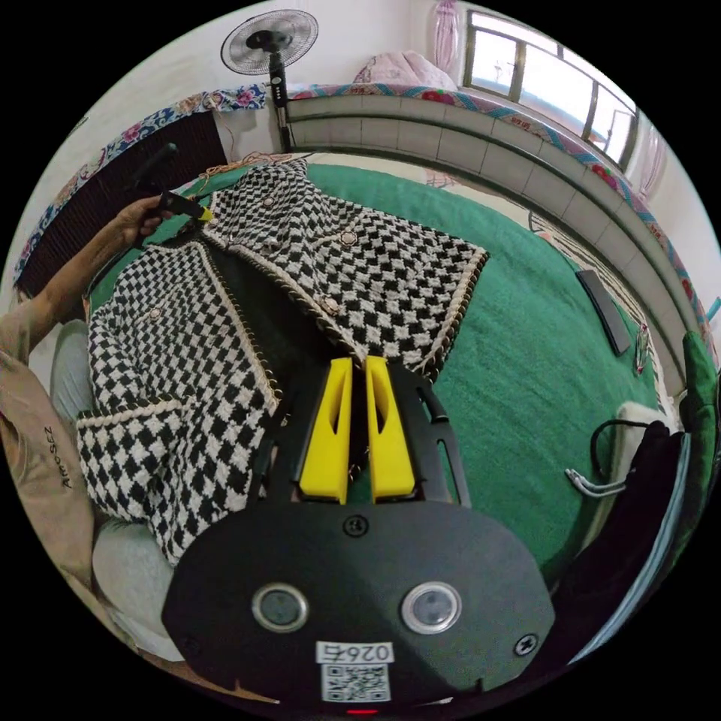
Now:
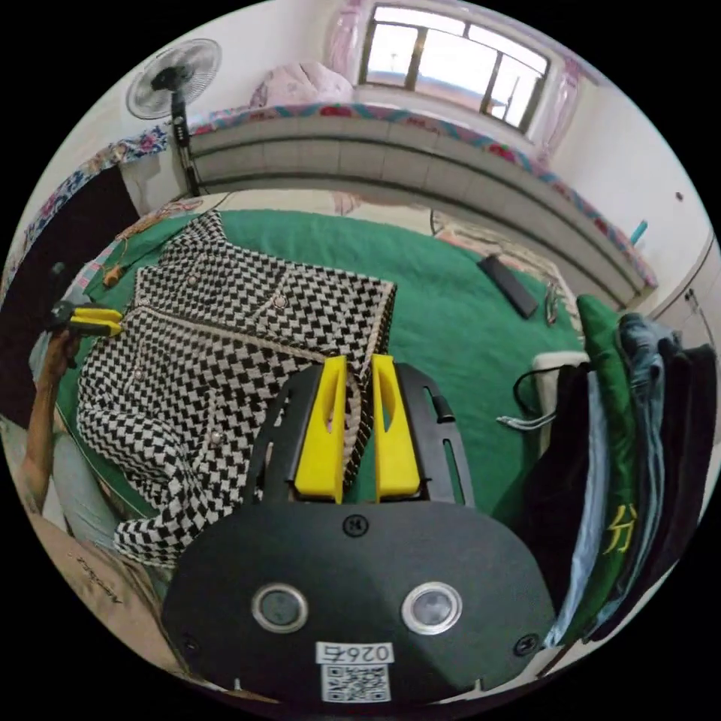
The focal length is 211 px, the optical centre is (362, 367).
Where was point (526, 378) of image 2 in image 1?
[607, 428]
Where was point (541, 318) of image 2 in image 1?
[630, 362]
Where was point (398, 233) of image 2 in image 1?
[493, 216]
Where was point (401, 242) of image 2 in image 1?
[495, 225]
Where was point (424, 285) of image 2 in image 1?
[516, 274]
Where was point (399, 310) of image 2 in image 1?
[482, 288]
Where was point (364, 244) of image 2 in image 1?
[453, 214]
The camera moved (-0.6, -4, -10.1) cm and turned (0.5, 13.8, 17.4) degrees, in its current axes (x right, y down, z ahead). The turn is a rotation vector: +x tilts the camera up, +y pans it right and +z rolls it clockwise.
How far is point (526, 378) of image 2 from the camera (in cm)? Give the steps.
Same point in image 1: (607, 428)
Lens distortion: too large to triangulate
Depth by eye ~ 38.1 cm
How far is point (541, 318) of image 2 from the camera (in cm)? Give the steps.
Same point in image 1: (630, 362)
Lens distortion: too large to triangulate
Depth by eye ~ 47.4 cm
